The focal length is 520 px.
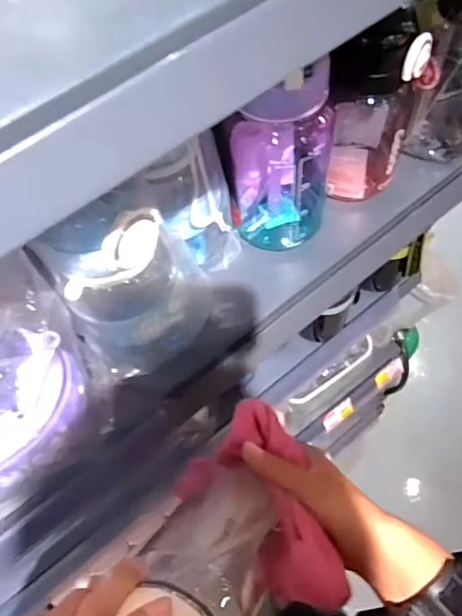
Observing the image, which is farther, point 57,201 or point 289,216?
point 289,216

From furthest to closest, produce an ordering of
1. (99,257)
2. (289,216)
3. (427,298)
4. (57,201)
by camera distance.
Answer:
(427,298) → (289,216) → (99,257) → (57,201)

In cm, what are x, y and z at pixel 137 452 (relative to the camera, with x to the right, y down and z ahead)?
(-8.0, 12.4, 44.4)

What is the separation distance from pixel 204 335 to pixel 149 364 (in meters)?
0.057

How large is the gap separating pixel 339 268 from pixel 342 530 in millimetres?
235

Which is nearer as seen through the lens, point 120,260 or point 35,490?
point 120,260

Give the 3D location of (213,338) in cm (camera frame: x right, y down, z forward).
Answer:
(-1.6, 2.8, 47.4)

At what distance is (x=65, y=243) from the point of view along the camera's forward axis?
12.24 inches

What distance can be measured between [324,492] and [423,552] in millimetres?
75

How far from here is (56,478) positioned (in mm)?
418

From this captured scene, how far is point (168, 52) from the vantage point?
191 millimetres

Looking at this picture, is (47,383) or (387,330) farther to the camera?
(387,330)

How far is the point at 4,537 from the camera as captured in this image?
41.2 cm

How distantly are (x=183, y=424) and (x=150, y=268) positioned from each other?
156 mm

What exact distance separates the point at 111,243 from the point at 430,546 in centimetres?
29.2

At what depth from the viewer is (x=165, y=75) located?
0.193m

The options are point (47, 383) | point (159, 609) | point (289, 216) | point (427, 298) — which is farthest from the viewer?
point (427, 298)

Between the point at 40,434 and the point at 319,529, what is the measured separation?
0.199m

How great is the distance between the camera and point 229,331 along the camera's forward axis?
48.1 cm

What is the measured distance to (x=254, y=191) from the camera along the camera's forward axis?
49.2 centimetres

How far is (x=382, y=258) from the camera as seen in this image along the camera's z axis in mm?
514

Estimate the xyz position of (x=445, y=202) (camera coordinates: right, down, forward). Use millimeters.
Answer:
(224, -110, 533)

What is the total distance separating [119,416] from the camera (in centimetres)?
43.2
